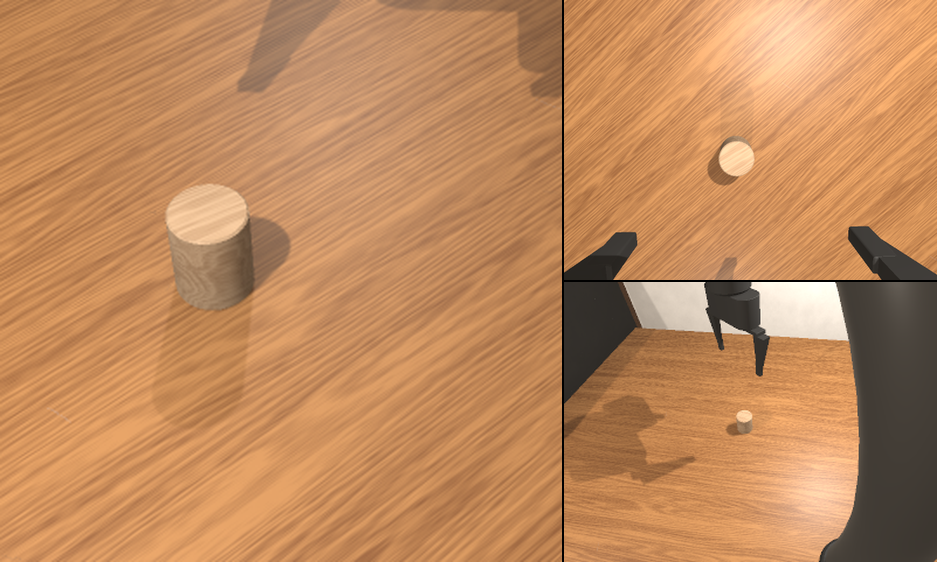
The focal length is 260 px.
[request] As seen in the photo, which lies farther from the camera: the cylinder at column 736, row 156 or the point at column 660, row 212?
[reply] The more distant is the point at column 660, row 212.
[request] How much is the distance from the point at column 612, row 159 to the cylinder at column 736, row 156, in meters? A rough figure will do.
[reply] approx 0.16 m
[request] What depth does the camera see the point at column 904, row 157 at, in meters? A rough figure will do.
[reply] Around 0.34 m.
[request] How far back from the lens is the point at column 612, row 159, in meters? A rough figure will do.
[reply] Roughly 0.32 m from the viewpoint.
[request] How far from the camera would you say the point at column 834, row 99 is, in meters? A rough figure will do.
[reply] 0.33 m, roughly.
